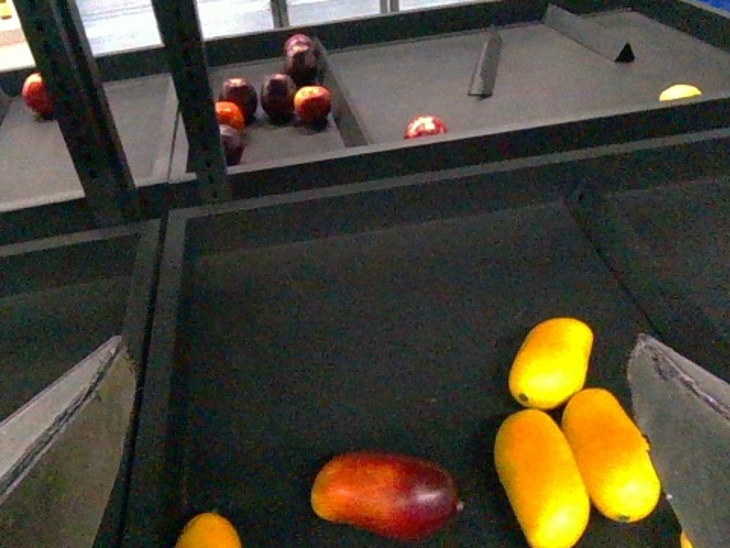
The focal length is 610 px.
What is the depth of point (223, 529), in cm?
48.5
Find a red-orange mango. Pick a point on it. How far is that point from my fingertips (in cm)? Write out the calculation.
Where the fingertips would meet: pixel (363, 351), depth ≈ 10.0 cm
Red-orange mango: pixel (384, 492), depth ≈ 49.3 cm
Forward = object depth - fingertip depth = 49.3 - 10.0 = 39.3 cm
Right of the fingertips ≈ 4.8 cm
Down from the fingertips ≈ 20.5 cm
Distance = sqrt(forward^2 + right^2 + down^2) = sqrt(39.3^2 + 4.8^2 + 20.5^2) = 44.6 cm
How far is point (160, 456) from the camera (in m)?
0.536
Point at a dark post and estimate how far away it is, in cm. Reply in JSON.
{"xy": [172, 9], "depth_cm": 73.0}
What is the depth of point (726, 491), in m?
0.078
